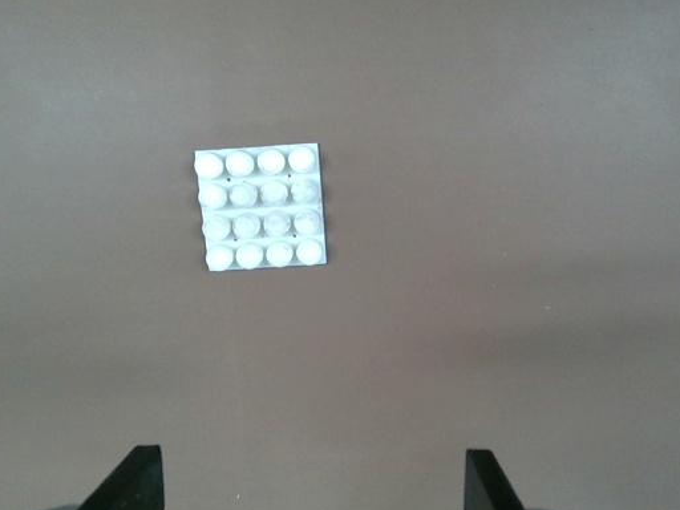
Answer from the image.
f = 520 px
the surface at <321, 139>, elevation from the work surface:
0.0 cm.
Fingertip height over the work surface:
40.1 cm.
